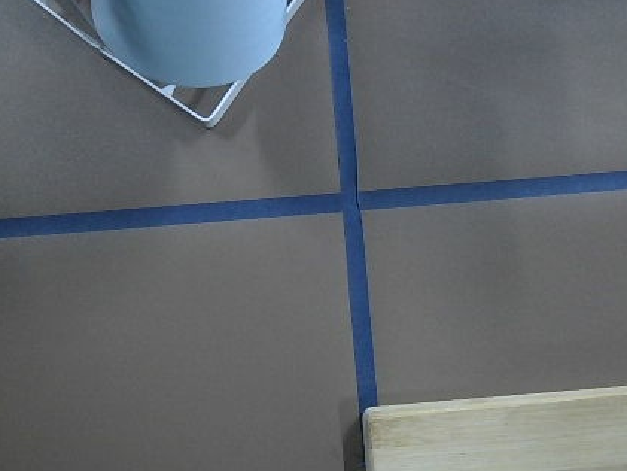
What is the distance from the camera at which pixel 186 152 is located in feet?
1.18

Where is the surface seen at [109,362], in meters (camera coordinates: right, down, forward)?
(-0.102, 0.064, 0.348)

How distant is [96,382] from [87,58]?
0.16 m

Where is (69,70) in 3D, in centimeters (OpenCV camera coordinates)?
(-12.4, -8.4, 36.0)

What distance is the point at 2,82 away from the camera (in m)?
0.36

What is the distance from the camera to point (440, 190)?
0.36 metres

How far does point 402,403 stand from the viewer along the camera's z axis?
35.1cm

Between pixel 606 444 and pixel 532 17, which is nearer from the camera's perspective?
pixel 606 444

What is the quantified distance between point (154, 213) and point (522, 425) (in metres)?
0.21

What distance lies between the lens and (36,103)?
1.175ft

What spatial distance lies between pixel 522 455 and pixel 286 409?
0.12 m

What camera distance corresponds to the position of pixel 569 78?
1.206ft

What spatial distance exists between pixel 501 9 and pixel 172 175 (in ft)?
0.64

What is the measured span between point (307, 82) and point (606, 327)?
20.2cm

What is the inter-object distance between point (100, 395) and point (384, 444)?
0.472 ft

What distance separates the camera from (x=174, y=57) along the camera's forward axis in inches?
10.00

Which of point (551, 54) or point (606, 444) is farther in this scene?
point (551, 54)

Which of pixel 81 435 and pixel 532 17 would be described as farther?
pixel 532 17

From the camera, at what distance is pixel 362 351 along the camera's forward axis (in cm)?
35.3

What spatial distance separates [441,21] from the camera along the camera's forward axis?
1.208 feet

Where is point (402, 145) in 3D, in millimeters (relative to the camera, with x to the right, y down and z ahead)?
(47, -47, 362)
